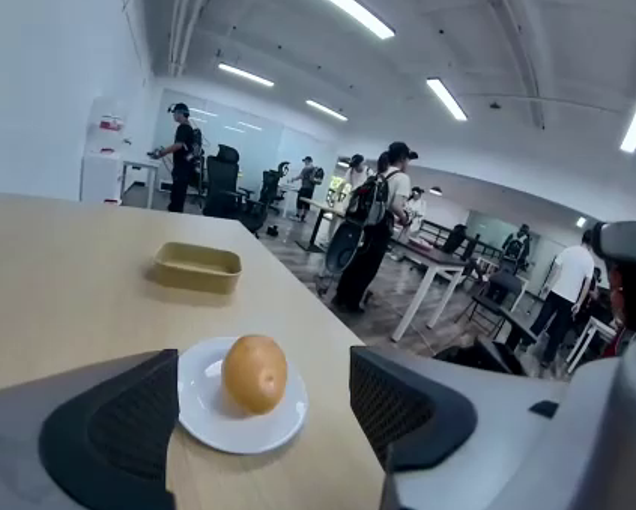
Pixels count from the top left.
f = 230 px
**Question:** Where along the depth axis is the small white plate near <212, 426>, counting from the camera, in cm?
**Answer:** 16.4

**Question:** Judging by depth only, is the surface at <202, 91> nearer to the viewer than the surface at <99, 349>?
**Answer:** no

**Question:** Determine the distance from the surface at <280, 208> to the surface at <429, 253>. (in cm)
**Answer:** 408.2

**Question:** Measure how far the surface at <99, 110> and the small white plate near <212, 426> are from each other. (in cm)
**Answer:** 205.5

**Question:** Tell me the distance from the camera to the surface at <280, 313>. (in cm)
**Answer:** 39.4

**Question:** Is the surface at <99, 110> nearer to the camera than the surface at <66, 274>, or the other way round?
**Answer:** surface at <66, 274>

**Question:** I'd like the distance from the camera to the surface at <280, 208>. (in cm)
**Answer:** 529.4

